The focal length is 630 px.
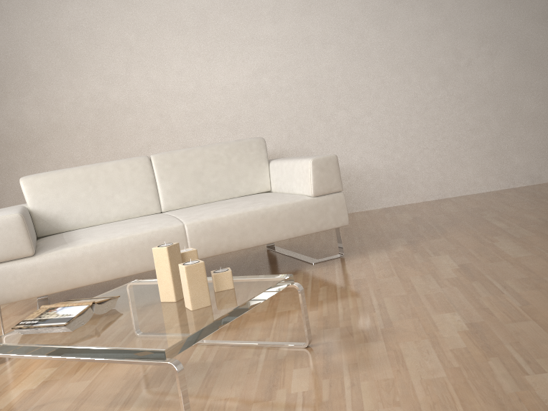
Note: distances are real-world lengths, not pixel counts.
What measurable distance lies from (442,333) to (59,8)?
436 cm

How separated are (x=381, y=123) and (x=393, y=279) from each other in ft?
7.89

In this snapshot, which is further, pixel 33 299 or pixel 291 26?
pixel 291 26

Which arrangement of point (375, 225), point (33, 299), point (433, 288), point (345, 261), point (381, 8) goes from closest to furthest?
1. point (433, 288)
2. point (345, 261)
3. point (33, 299)
4. point (375, 225)
5. point (381, 8)

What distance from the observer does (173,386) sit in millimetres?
2076

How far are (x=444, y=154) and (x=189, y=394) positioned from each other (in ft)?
11.9

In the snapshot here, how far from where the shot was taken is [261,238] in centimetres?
325

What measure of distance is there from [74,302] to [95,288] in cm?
179

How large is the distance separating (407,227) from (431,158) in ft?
3.77

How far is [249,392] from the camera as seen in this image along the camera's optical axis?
1.93m

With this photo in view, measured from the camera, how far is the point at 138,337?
5.83ft

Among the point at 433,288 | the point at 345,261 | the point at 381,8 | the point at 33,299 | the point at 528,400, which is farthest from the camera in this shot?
the point at 381,8

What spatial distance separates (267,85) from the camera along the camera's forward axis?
510cm

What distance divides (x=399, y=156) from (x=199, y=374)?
11.0 ft

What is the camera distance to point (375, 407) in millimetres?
1702

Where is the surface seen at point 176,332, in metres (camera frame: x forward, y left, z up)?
(1.76, 0.27, -0.34)

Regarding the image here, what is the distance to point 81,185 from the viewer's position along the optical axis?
355 cm

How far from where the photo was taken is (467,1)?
489 cm

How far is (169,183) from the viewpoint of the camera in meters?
3.70

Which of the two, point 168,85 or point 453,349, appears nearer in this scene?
point 453,349

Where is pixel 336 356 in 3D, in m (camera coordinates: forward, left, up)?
(2.10, -0.20, -0.48)

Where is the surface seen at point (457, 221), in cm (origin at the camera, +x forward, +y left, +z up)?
(403, -116, -10)

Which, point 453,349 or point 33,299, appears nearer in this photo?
point 453,349
